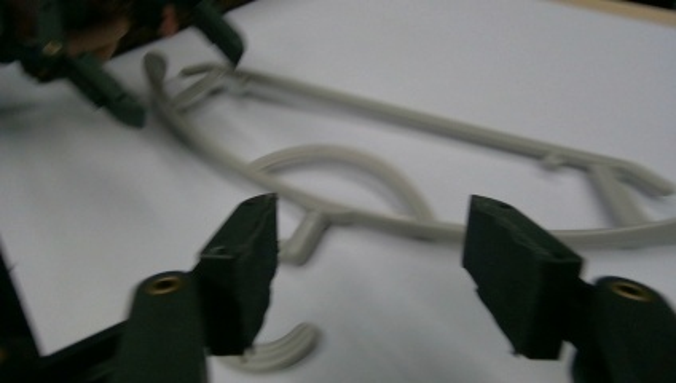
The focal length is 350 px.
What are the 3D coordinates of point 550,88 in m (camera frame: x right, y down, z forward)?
(0.172, -0.083, 0.278)

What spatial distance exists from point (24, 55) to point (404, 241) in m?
0.22

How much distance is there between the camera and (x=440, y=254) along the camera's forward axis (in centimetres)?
18.5

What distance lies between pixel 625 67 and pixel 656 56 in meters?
0.03

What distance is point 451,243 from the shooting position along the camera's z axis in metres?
0.19

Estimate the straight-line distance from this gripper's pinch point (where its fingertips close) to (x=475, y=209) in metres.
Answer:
0.03

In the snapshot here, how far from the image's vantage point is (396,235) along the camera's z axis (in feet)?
0.64

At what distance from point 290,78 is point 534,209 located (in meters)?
0.22

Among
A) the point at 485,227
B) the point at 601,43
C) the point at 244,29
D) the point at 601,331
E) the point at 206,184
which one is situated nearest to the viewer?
the point at 601,331

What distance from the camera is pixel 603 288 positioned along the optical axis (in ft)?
0.23

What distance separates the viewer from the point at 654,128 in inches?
9.35

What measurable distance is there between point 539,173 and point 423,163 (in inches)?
2.84

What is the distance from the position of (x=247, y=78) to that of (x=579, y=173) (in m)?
0.27

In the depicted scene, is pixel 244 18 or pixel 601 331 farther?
pixel 244 18

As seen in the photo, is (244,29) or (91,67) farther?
(244,29)

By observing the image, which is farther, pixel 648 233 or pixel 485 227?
pixel 648 233

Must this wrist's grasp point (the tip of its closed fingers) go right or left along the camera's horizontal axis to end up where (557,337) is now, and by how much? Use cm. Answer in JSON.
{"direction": "right", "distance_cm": 4.0}

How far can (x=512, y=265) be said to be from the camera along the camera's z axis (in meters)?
0.08

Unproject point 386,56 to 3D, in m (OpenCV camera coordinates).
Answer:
(0.047, -0.129, 0.332)

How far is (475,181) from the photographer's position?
0.716 ft

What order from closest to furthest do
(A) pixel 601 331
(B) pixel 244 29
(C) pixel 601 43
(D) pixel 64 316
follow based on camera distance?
1. (A) pixel 601 331
2. (D) pixel 64 316
3. (C) pixel 601 43
4. (B) pixel 244 29

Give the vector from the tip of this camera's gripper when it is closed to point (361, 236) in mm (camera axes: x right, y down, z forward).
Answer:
(5, 19, 85)

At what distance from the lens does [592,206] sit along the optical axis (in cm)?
19.8

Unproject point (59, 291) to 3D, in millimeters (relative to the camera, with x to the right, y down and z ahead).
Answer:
(-152, 55, 188)

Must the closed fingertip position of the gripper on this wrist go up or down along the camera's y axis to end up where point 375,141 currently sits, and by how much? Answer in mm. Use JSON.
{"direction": "up", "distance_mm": 43}

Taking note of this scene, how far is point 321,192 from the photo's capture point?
222 millimetres

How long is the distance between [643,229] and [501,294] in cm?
15.3
